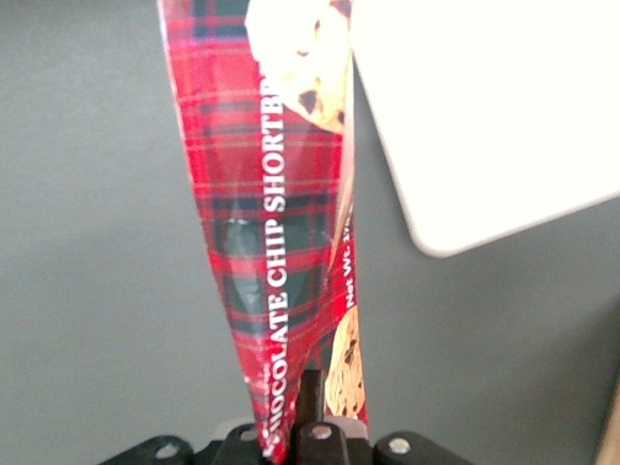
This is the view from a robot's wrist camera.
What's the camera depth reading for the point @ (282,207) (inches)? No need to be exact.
Approximately 4 inches

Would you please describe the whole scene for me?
A black gripper at the bottom of the view holds a shiny red plaid package of chocolate chip shortbread, with cookies pictured on it. Behind it is a plain grey surface, with a flat white object with a rounded corner at the upper right. A bit of something tan shows at the lower right edge.

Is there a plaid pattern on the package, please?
Yes, there is.

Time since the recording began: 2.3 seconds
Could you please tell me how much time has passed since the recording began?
2.3 seconds

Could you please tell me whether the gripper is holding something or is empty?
Holding something

